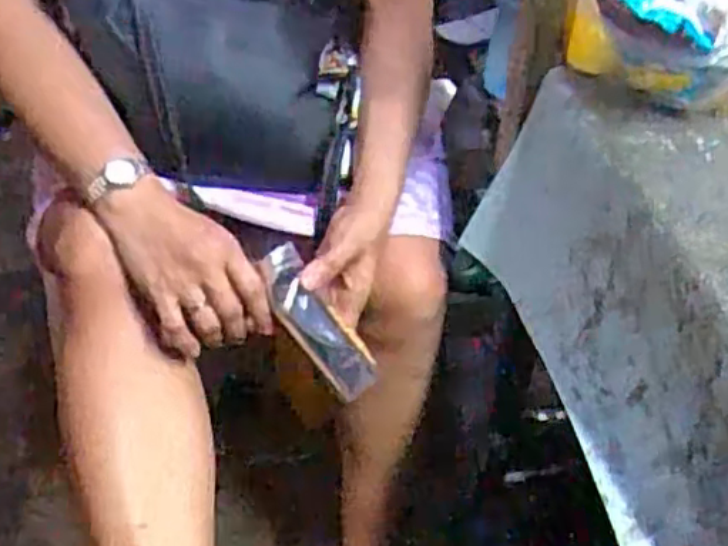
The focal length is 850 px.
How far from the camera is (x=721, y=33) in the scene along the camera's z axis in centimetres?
53.0

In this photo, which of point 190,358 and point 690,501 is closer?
point 690,501

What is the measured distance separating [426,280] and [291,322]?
0.411ft

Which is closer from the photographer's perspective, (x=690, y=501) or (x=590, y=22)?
(x=690, y=501)

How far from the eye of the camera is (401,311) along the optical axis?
733 mm

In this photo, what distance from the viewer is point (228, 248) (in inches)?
26.18

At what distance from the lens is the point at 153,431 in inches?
26.28

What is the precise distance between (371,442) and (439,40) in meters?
0.428

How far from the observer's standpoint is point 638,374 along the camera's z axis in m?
0.529

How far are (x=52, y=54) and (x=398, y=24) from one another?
0.400 metres

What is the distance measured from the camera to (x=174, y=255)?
0.662 meters

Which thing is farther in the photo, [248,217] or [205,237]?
[248,217]

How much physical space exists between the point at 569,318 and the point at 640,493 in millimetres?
145

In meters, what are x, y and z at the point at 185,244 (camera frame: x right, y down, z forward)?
(-0.133, -0.022, 0.661)

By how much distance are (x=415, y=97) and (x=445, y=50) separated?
2.68 inches

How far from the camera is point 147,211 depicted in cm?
66.6

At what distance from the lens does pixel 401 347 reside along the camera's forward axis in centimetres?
74.6

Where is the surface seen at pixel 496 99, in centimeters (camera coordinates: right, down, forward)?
(15.0, -19.7, 93.8)

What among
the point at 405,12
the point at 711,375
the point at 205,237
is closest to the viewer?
the point at 711,375

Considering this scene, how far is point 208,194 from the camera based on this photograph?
773 millimetres

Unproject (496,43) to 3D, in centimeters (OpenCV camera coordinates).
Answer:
(14.3, -24.8, 89.5)

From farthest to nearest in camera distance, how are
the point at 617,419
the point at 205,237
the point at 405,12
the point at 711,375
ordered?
the point at 405,12 > the point at 205,237 > the point at 617,419 > the point at 711,375

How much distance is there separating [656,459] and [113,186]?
443 millimetres
